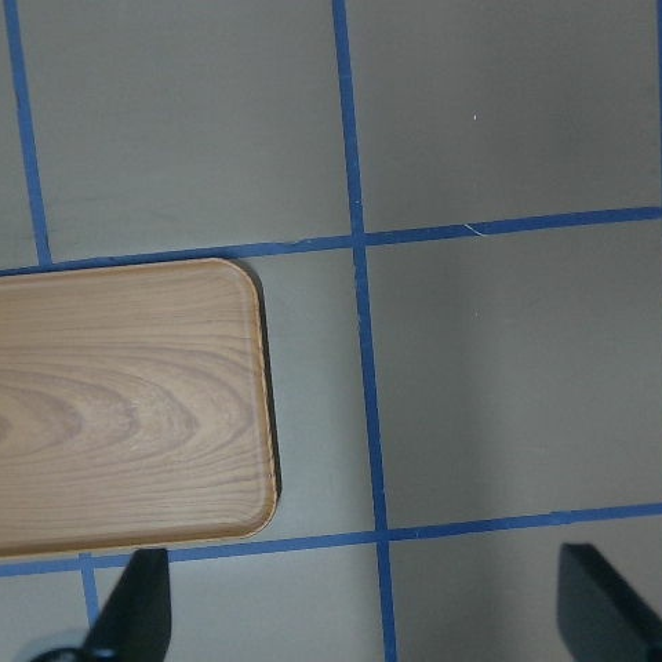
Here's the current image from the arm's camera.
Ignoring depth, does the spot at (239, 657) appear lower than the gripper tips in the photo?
Yes.
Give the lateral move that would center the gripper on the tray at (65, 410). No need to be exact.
8 inches to the left.
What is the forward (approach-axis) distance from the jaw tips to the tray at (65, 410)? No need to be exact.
14 inches.
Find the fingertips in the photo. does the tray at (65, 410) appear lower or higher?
Higher.
